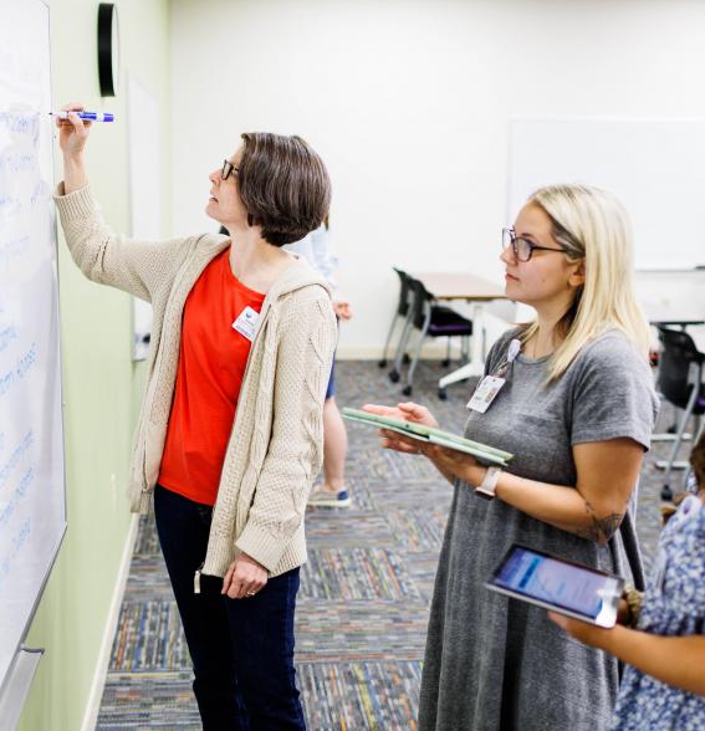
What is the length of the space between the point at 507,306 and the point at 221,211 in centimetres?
466

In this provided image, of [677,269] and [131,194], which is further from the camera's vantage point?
[677,269]

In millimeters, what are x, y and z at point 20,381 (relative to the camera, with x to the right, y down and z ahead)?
(-481, 23, 1253)

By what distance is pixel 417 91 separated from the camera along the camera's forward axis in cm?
689

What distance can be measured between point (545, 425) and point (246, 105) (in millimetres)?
5824

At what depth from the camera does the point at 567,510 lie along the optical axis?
139 centimetres

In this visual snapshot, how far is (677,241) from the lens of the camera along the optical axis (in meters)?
7.26

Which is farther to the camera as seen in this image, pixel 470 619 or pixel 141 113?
pixel 141 113

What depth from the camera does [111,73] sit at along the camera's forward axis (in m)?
2.51

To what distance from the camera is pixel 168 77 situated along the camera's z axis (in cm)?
638

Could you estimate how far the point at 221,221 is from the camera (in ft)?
5.21

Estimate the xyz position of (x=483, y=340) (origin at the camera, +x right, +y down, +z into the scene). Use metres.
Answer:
(0.93, -0.18, 6.26)

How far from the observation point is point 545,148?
278 inches

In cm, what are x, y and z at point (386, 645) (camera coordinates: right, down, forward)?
(11, 91, 280)

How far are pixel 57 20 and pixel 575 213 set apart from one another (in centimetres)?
115

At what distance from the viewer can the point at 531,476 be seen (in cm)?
147

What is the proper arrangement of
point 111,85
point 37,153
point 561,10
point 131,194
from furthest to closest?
point 561,10, point 131,194, point 111,85, point 37,153

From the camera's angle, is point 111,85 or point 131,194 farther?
point 131,194

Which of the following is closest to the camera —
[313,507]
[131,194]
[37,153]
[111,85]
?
[37,153]

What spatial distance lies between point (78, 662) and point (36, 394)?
0.99 meters

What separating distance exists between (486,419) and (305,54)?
578 cm

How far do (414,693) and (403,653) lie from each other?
23cm

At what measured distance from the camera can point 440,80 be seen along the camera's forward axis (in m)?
6.89
